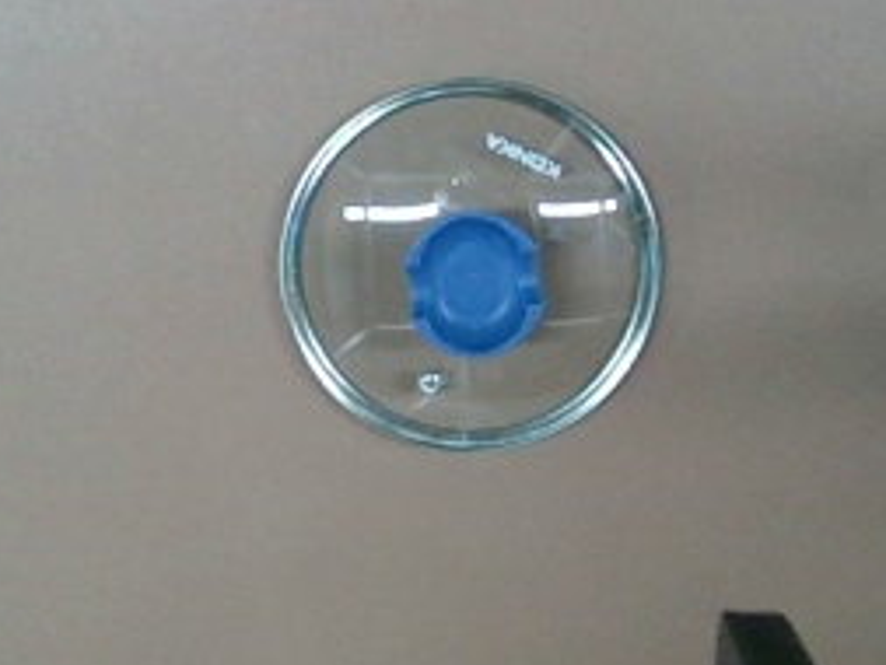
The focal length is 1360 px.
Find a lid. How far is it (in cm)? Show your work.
Pixel: (471, 267)
Edges: (281, 266), (660, 266)
Span in pixels = 660 - 281 = 379 px
Physical span: about 17.3 cm
Depth = focal length * physical span / span in pixels = 1360 * 17.3 / 379 = 62.1 cm
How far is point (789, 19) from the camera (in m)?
0.61
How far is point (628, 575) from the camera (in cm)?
64.0
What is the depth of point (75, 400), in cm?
63.4
